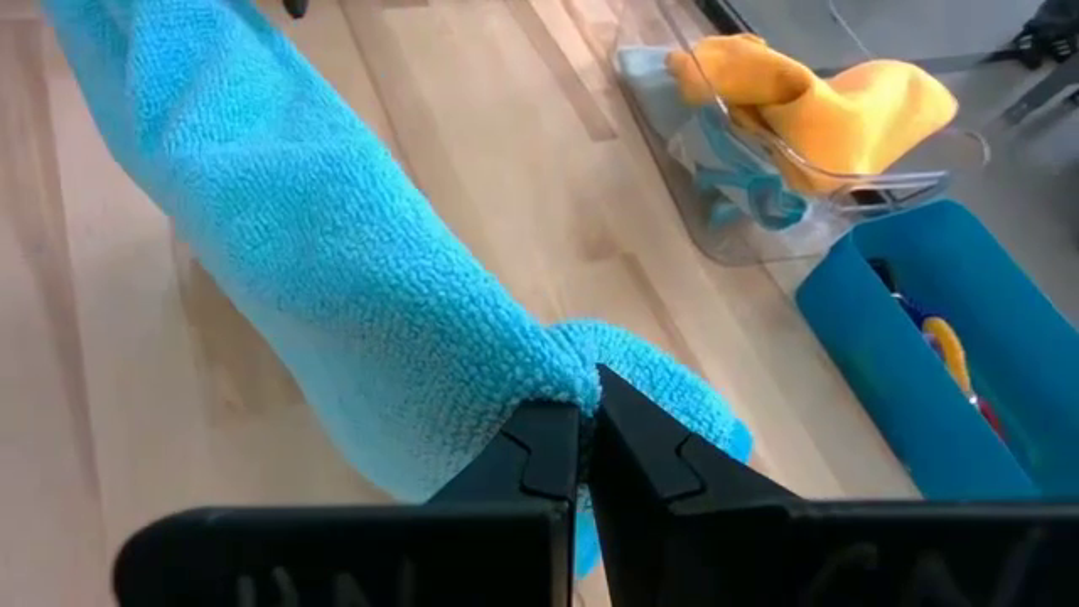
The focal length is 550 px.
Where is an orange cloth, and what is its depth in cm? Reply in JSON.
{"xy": [852, 118], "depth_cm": 32.1}
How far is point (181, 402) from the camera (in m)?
0.256
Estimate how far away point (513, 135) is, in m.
0.396
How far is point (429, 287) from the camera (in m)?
0.105
